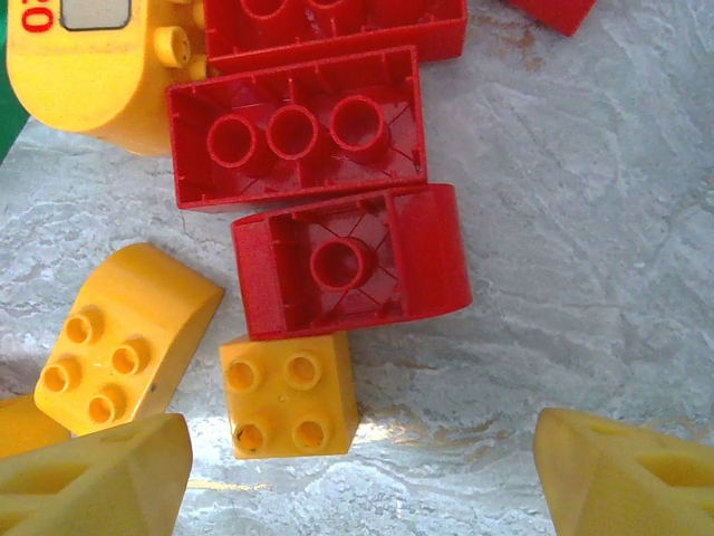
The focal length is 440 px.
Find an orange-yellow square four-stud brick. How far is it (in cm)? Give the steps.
Position in the image: (290, 393)
Edges: (285, 339), (294, 455)
Apparent span = √((294 - 285)² + (455 - 339)²) = 116 px
Real span ≈ 3.1 cm
Depth = focal length · real span / apparent span = 440 · 3.1 / 116 = 11.8 cm
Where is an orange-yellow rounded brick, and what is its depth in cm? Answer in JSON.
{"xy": [123, 341], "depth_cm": 12.0}
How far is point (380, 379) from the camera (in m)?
0.128
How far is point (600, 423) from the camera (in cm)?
8.3
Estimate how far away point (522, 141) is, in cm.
11.8
